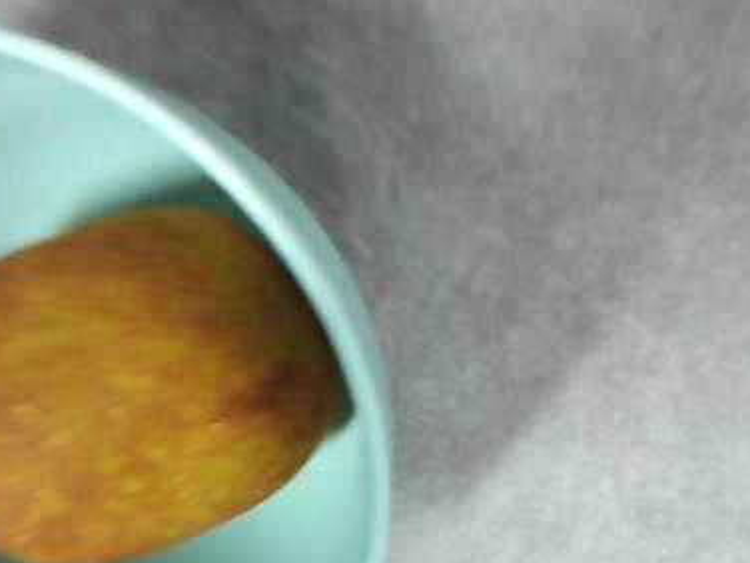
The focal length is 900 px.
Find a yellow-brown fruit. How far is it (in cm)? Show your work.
Position in the image: (120, 392)
Opposite edges: (50, 238), (179, 543)
Apparent size = √((179 - 50)² + (543 - 238)²) = 331 px
Physical size ≈ 5.3 cm
Depth = focal length × physical size / apparent size = 900 × 5.3 / 331 = 14.4 cm
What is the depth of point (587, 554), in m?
0.187
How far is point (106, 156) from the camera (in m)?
0.158
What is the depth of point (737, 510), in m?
0.180
